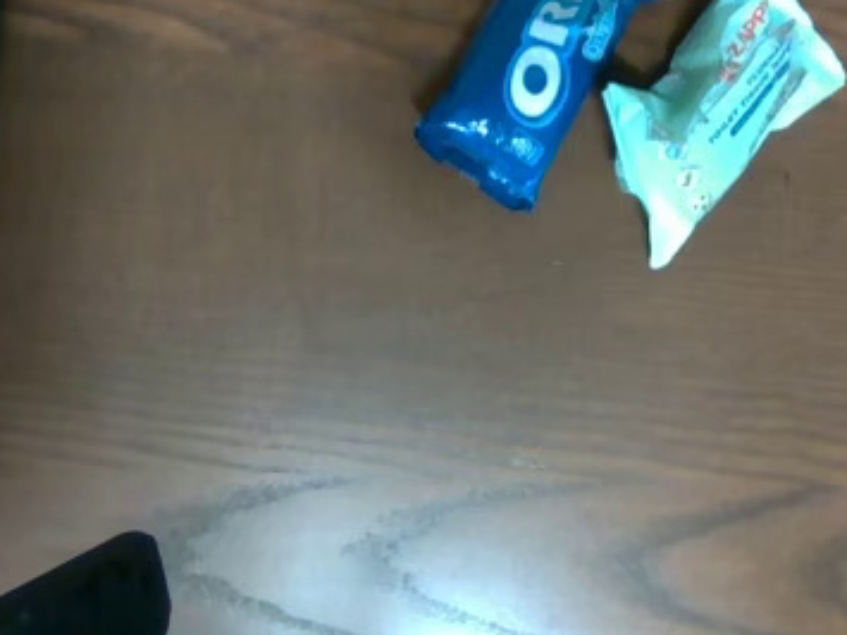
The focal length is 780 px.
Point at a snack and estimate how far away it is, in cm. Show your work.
Pixel: (755, 68)
Edges: (624, 187), (801, 10)
Apparent size = √((801 − 624)² + (187 − 10)²) = 250 px
True size ≈ 10.3 cm
Distance = focal length × true size / apparent size = 780 × 10.3 / 250 = 32.1 cm
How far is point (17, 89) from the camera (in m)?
0.319
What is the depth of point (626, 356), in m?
0.354
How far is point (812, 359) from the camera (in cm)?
36.6
